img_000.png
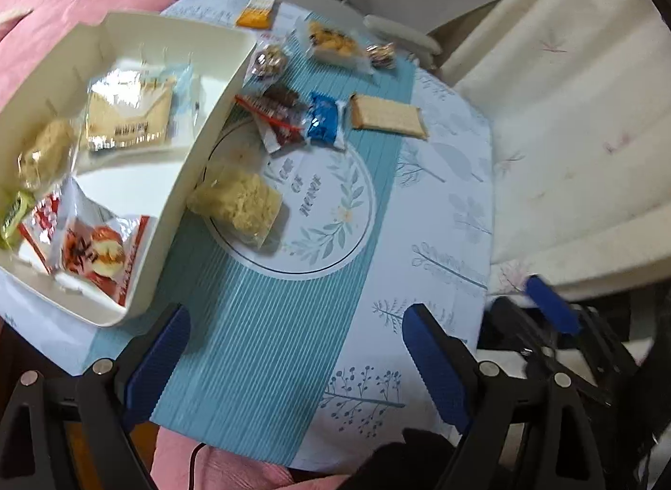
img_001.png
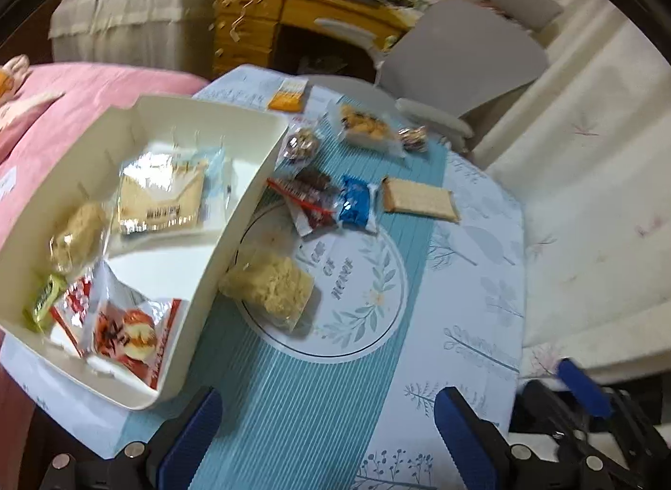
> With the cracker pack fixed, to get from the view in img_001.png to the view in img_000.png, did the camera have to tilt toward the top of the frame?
no
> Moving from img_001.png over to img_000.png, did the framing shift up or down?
down
